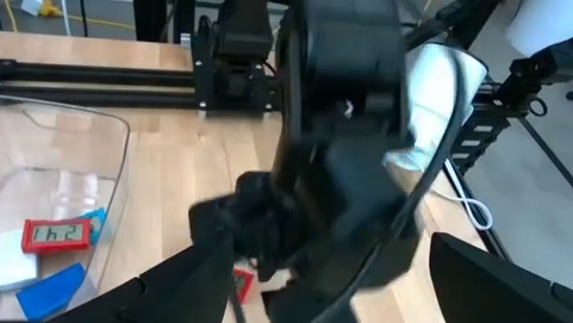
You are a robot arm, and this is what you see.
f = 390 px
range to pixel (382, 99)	0.251 metres
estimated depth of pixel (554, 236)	1.815 metres
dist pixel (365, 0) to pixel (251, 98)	0.419 metres
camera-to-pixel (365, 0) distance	0.248 metres
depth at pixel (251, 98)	0.653 metres
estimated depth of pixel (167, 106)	0.624 metres
